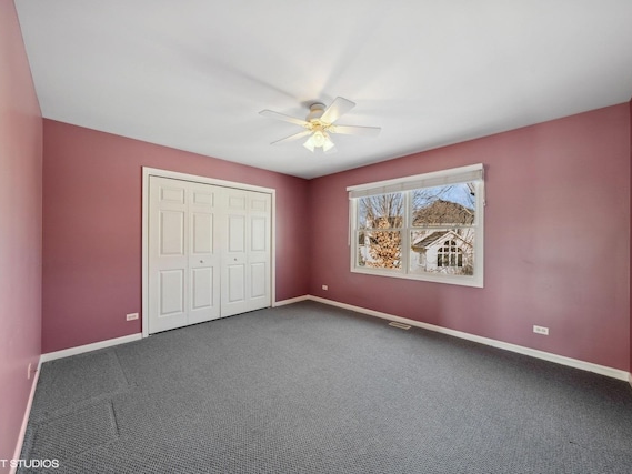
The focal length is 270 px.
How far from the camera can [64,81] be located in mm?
2184

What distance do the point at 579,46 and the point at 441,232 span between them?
227 cm

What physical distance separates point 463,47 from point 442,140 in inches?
67.7

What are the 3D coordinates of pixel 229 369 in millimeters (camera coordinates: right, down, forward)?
(-829, 1274, 2640)

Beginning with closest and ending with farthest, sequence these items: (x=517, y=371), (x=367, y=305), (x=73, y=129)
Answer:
(x=517, y=371) → (x=73, y=129) → (x=367, y=305)

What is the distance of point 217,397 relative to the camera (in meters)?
2.17

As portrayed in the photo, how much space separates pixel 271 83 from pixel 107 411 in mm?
2740

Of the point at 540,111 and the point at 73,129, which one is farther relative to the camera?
the point at 73,129

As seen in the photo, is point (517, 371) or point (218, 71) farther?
point (517, 371)

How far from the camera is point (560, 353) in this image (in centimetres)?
266

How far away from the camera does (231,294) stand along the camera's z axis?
4.35m

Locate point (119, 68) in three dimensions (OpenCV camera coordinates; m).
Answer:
(-1.42, -1.23, 2.01)

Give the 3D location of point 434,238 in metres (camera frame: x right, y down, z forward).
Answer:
(1.65, 0.02, 3.72)

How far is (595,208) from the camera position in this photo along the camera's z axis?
2472mm

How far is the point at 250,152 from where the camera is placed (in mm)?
3850

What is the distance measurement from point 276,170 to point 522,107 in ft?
11.5

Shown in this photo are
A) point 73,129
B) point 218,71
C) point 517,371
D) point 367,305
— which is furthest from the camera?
point 367,305

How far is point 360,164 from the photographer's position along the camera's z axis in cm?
445

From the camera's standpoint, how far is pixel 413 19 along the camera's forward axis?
1.51m

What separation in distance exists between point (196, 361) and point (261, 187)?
2.85 metres

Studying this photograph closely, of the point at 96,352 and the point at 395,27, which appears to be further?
the point at 96,352

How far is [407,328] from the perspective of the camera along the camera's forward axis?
3727 millimetres

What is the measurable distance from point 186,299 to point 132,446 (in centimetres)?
233
